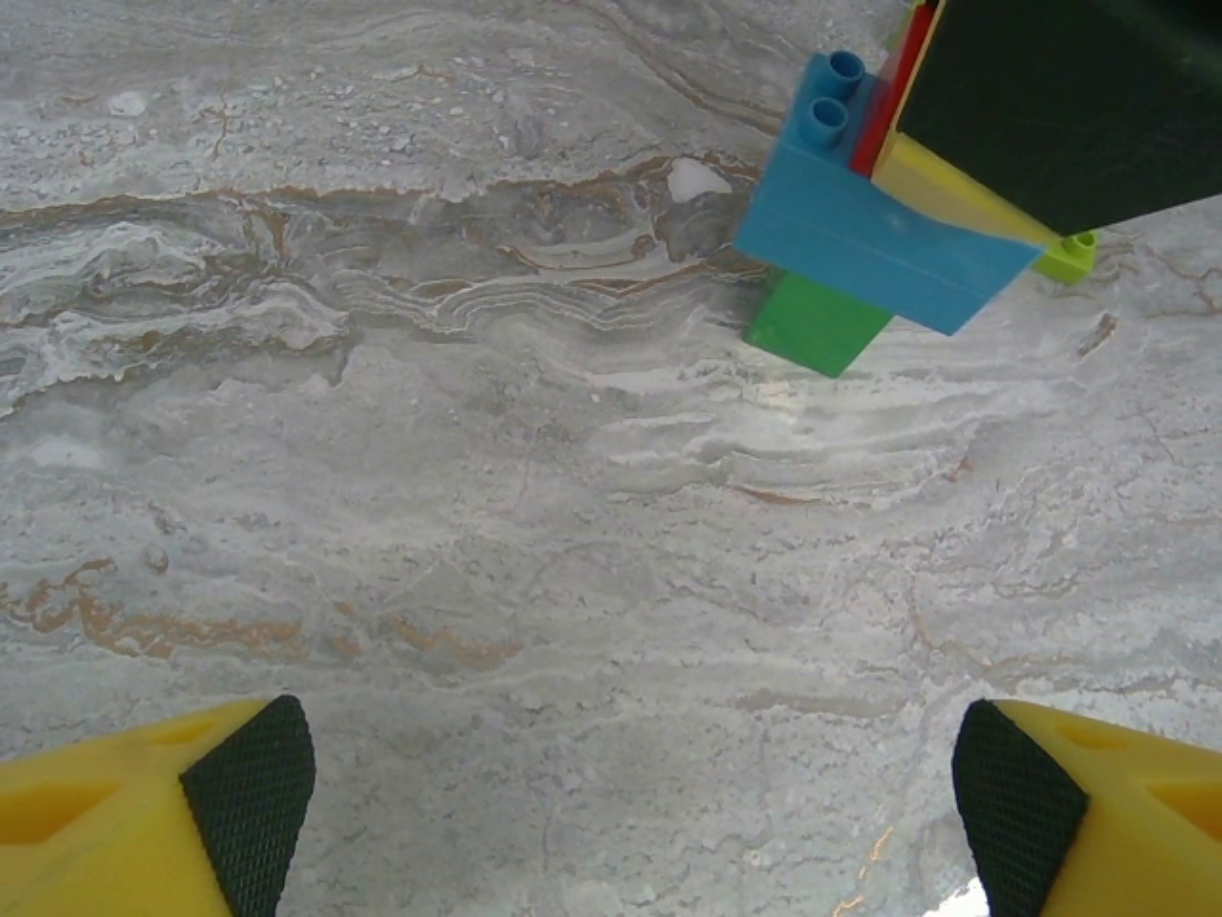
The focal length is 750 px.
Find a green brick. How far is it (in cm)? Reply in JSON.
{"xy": [820, 321], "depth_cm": 21.3}
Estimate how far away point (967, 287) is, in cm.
17.5
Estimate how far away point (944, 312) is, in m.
0.18
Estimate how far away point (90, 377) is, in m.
0.20
